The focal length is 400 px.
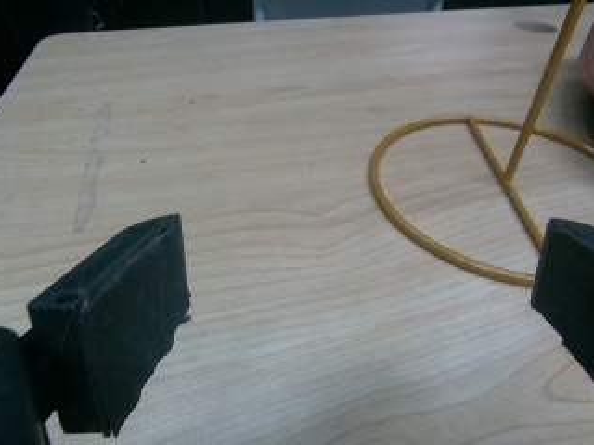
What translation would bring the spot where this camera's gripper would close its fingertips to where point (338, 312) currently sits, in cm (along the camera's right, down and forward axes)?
(0.1, 3.0, 5.5)

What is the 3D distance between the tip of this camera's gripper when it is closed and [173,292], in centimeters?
5.0

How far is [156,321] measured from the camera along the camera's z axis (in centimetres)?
8.2

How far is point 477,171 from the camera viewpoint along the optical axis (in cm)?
24.3

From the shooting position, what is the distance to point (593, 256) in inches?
2.92

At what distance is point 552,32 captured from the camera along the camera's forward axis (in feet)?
1.489

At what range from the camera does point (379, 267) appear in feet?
0.610

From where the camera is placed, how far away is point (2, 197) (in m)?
0.234

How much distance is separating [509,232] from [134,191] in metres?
0.206

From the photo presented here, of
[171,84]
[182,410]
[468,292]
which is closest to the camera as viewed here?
[182,410]

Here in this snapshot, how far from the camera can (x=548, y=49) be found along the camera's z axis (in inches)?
16.18

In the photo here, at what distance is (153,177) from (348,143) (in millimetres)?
126

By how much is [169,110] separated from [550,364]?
29.0 centimetres

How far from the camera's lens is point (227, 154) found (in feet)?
0.863

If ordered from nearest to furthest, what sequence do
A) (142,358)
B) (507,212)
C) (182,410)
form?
(142,358), (182,410), (507,212)

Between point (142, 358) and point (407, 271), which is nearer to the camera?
point (142, 358)

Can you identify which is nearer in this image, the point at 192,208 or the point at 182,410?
the point at 182,410

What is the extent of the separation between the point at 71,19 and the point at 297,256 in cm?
143.1

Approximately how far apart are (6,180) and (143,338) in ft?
0.736

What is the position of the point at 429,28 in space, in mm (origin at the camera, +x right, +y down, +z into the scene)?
(156, -228, 463)

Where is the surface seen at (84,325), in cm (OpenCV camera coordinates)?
(-3.2, 1.5, 6.2)

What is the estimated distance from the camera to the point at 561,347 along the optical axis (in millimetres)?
150

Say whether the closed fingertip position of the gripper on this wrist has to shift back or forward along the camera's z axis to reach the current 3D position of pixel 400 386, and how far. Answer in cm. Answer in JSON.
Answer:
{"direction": "forward", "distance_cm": 2.9}

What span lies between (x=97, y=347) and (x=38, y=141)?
0.268 meters

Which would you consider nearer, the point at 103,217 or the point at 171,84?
the point at 103,217

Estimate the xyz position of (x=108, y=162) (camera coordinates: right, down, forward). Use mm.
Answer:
(-117, -38, 259)

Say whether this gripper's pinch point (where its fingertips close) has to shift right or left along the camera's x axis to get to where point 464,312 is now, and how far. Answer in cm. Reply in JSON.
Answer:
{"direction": "right", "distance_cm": 5.4}
